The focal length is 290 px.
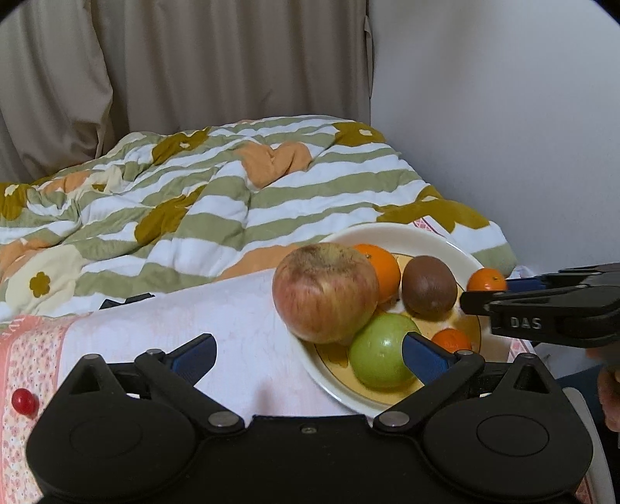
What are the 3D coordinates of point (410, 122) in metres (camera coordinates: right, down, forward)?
(0.373, -0.547, 0.930)

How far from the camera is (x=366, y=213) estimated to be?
56.4 cm

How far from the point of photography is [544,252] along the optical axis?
21.76 inches

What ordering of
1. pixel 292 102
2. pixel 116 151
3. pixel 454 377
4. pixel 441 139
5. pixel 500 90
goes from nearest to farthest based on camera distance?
1. pixel 454 377
2. pixel 500 90
3. pixel 441 139
4. pixel 116 151
5. pixel 292 102

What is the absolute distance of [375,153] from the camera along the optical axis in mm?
824

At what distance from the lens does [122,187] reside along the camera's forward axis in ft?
2.537

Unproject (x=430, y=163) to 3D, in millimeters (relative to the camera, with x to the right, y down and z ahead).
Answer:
(423, -376, 914)

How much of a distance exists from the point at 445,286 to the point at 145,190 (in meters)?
0.829

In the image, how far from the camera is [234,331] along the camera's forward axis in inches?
9.82

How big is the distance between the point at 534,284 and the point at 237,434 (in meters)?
0.237

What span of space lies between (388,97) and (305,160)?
1.798 feet

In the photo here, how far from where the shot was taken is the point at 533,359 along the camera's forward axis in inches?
3.06

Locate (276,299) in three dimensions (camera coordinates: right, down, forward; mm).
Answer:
(-22, 19, 185)

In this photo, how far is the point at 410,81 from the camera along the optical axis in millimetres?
842

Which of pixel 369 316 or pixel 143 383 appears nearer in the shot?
pixel 143 383

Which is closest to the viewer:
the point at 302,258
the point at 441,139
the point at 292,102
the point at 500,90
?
the point at 302,258

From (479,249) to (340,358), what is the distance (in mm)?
373

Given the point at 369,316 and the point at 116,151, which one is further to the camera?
the point at 116,151

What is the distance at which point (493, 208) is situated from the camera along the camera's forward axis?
699 mm

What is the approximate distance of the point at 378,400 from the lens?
200 mm

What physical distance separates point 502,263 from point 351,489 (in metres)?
0.543

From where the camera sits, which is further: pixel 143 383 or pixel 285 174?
pixel 285 174

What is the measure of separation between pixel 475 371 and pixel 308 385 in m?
0.158
